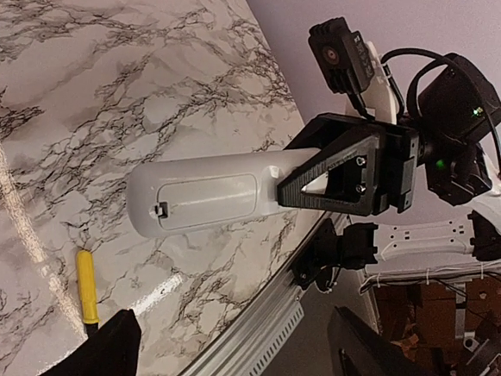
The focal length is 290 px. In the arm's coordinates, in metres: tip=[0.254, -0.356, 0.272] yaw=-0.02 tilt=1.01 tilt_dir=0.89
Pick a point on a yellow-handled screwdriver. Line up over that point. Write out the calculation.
Yellow-handled screwdriver: at (85, 268)
Going straight down, the gripper lands at: (67, 279)
Offset right in the image ~ 0.018 m
Offset up in the image ~ 0.014 m
Image right, in the arm's axes = (cos(yaw), sin(yaw)) = (cos(-0.02), sin(-0.02)) = (1.000, -0.020)
Image up, in the arm's axes = (-sin(yaw), cos(yaw)) = (0.020, 1.000)
Move = offset right * image right + offset up * image up = 0.018 * (1.000, -0.020) + 0.014 * (0.020, 1.000) = (0.018, 0.014) m
New position = tip + move = (0.254, -0.356) + (0.018, 0.014) = (0.272, -0.342) m
Length of the move = sqrt(0.018**2 + 0.014**2) = 0.023 m
Lined up already (within 0.02 m)? 0.023 >= 0.02, so no
